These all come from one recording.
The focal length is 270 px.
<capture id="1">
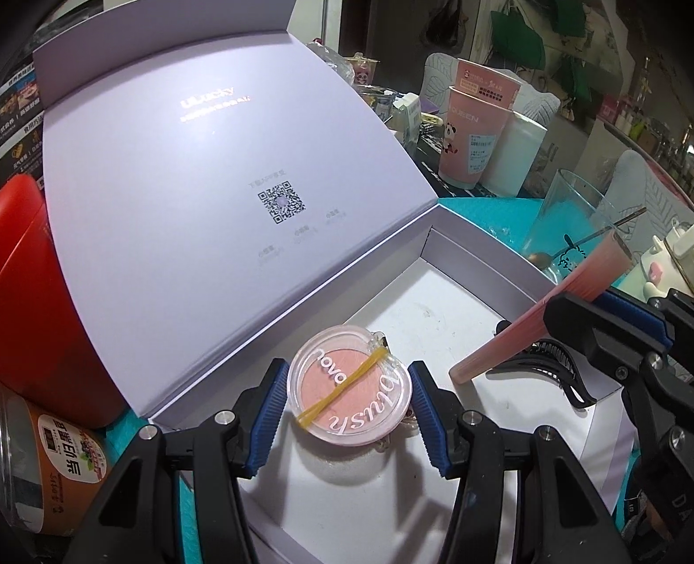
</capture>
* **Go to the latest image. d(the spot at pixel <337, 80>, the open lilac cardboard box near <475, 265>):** 18.1 centimetres.
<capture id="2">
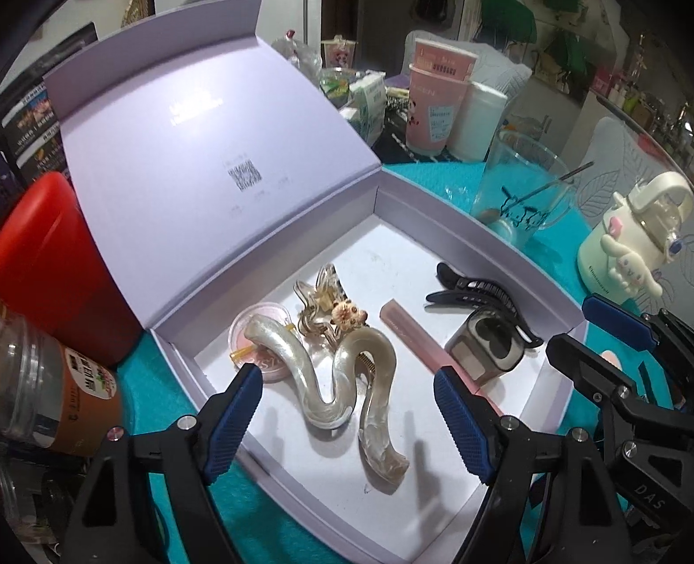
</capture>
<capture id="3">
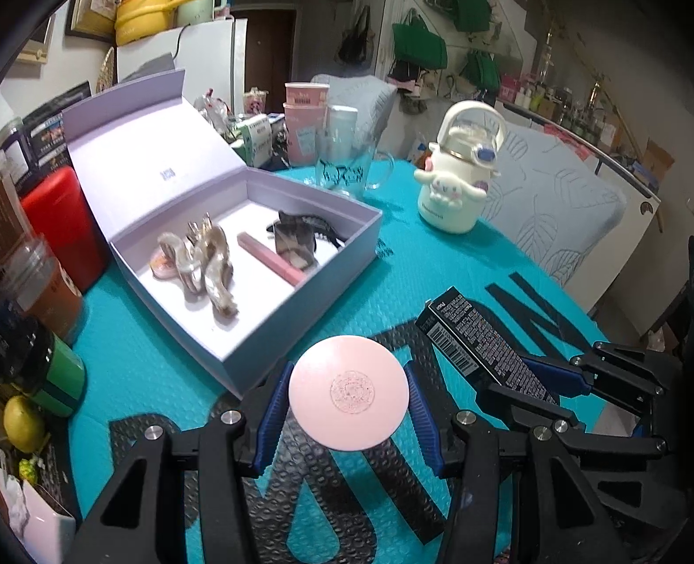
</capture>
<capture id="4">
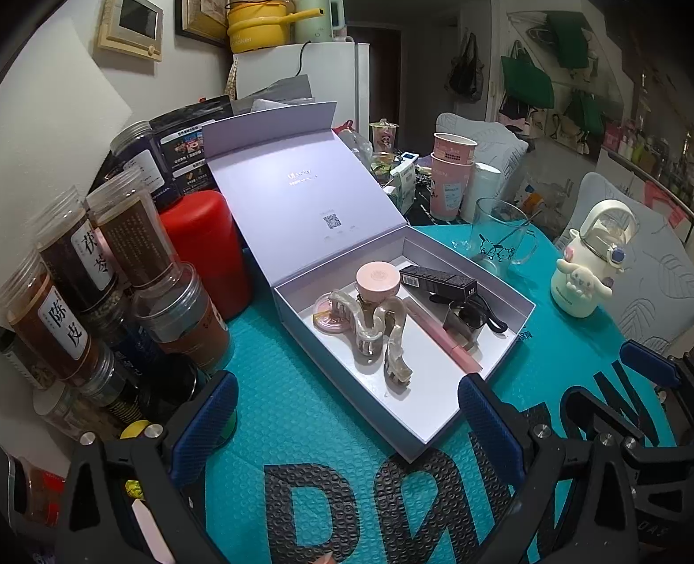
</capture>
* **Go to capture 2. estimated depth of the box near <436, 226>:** 22.3 centimetres.
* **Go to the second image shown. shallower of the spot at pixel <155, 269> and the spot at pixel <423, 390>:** The spot at pixel <155, 269>.
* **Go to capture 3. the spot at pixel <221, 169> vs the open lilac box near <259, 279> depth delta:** 5.3 centimetres.
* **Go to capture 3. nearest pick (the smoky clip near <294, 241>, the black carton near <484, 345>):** The black carton.
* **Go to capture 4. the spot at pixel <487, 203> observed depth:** 37.1 centimetres.
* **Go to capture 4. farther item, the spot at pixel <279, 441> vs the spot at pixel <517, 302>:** The spot at pixel <517, 302>.
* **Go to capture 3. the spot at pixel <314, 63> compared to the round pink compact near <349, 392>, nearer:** The round pink compact near <349, 392>.
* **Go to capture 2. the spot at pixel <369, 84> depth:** 27.0 centimetres.
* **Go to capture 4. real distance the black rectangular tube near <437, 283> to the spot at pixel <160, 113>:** 68.2 centimetres.
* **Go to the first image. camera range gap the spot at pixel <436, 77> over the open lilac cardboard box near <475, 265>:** 38.1 centimetres.
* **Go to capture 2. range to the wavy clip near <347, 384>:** 13.8 centimetres.
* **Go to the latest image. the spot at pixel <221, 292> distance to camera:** 30.2 centimetres.
